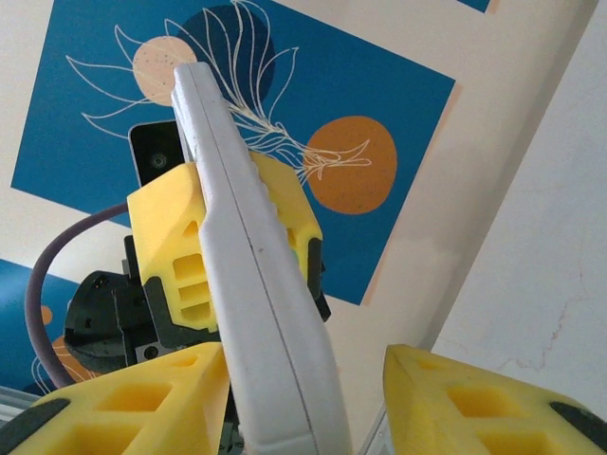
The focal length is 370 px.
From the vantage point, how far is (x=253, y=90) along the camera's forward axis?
0.586m

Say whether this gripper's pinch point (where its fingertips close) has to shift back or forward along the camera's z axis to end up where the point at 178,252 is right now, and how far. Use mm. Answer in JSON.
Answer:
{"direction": "forward", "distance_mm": 24}

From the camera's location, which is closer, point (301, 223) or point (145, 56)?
point (301, 223)

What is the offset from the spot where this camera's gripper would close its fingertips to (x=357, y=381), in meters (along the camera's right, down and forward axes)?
(0.103, 0.258, 0.608)

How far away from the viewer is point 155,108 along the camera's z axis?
58.2cm

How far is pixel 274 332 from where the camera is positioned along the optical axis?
0.061 m

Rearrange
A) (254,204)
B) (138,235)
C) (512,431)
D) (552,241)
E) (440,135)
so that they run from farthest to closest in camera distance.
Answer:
1. (440,135)
2. (552,241)
3. (138,235)
4. (254,204)
5. (512,431)

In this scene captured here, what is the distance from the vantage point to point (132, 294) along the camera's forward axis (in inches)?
6.78

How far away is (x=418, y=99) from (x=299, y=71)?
7.83 inches

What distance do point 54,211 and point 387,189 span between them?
55.2cm

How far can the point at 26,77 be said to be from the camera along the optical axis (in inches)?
22.09

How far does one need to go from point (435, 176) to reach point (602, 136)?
0.762 feet

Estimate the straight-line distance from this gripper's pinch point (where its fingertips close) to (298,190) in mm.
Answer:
64

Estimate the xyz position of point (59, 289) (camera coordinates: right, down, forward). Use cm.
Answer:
(-41.8, 10.7, 63.6)

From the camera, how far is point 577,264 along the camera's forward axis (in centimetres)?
41.7

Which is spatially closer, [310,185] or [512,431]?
[512,431]

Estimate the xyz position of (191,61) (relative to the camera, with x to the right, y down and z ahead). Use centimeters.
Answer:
(-17.0, -25.7, 57.1)

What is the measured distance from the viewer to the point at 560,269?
1.435 feet

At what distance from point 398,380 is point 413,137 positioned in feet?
1.923

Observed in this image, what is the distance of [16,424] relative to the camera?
5.7 cm

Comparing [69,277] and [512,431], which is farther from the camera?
[69,277]

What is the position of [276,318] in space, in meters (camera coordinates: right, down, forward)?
(-0.004, 0.015, 0.063)

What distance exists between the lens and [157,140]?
20.2cm

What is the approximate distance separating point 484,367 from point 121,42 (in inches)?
27.67

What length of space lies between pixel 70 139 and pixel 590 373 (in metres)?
0.741

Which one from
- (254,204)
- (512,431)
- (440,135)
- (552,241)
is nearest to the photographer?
(512,431)

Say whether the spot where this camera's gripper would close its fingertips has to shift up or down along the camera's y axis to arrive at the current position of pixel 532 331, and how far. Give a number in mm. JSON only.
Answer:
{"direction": "down", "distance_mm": 92}
